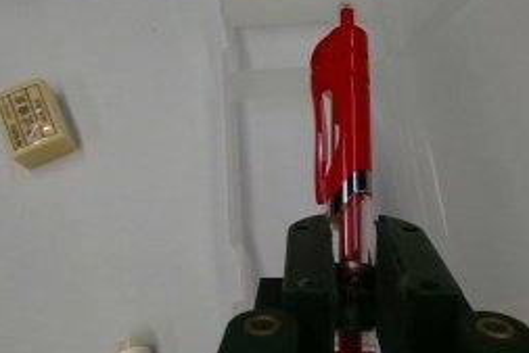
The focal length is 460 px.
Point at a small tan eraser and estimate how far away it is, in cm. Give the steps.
Location: (28, 111)
Edges: (18, 87), (47, 161)
Apparent size = √((47 - 18)² + (161 - 87)²) = 79 px
Physical size ≈ 3.4 cm
Distance from the camera = focal length × physical size / apparent size = 460 × 3.4 / 79 = 19.8 cm
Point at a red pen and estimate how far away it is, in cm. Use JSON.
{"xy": [339, 59], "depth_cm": 9.8}
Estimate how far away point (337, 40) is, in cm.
9.9
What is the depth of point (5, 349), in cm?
17.1
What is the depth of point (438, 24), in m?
0.173
